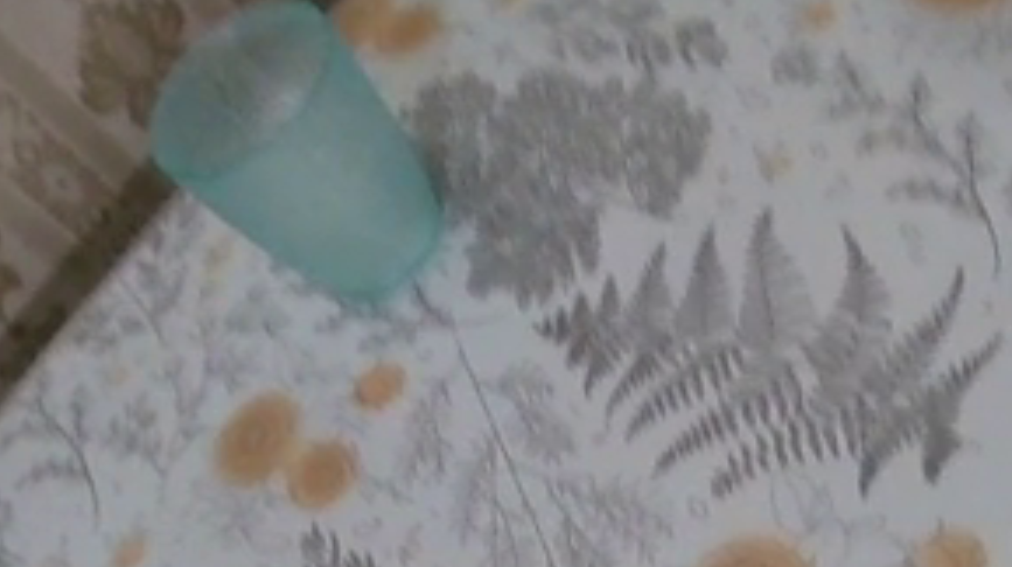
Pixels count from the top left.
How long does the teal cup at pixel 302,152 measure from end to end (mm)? It's about 114 millimeters long.
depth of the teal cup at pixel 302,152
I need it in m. I'd say 0.454 meters.
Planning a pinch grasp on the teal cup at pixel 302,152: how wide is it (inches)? 2.7 inches
